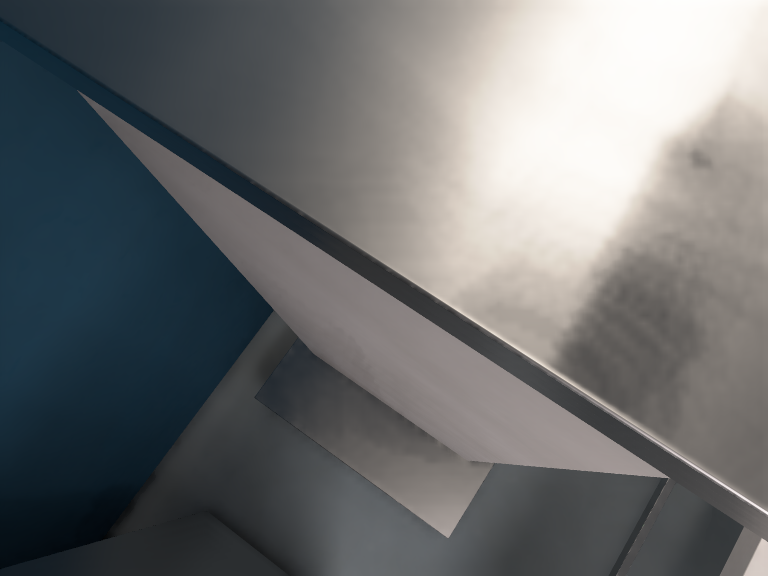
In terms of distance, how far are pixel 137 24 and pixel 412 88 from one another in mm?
137

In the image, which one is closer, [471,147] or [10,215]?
[471,147]

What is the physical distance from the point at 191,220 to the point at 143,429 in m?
0.602

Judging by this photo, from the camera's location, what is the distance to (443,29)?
11.03 inches

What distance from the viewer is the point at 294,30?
0.928ft

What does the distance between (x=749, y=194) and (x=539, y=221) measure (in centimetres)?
9.0

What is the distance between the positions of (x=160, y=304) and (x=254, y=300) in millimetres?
420

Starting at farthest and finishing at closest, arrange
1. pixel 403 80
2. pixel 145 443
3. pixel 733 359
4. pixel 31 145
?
pixel 145 443, pixel 31 145, pixel 403 80, pixel 733 359

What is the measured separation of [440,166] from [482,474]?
1.342m

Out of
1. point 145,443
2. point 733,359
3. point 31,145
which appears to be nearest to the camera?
point 733,359

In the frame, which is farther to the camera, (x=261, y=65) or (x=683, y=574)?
(x=683, y=574)

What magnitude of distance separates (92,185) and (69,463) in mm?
655

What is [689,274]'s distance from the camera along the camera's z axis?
24.4cm

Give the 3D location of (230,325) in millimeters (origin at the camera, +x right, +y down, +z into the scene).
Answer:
(-384, 94, 1492)

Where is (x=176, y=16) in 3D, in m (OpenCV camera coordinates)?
(-0.100, -0.131, 0.287)

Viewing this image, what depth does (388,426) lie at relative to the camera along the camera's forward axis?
4.985ft

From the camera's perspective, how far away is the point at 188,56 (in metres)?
0.281

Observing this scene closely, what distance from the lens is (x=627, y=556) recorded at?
1402 mm

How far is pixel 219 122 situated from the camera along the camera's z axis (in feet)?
0.888

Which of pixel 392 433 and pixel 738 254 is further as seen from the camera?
pixel 392 433

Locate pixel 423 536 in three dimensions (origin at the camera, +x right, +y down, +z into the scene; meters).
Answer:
(0.108, 0.680, 1.632)

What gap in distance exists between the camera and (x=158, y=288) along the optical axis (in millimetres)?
1087

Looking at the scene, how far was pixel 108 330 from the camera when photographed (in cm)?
102.2
